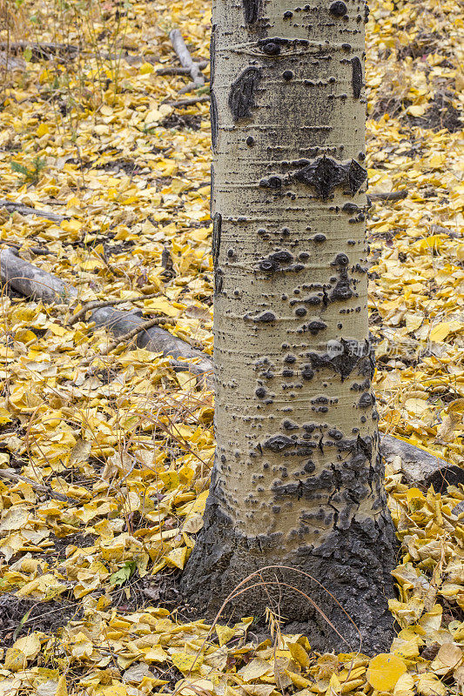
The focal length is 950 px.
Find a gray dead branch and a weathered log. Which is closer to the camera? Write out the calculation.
Gray dead branch: pixel (186, 62), depth ≈ 334.0 cm
Weathered log: pixel (151, 337), depth ≈ 195.2 cm
Depths: 195.2 < 334.0
Answer: weathered log
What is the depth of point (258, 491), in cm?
134.3
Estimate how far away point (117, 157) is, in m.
2.831
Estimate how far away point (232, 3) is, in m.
1.266
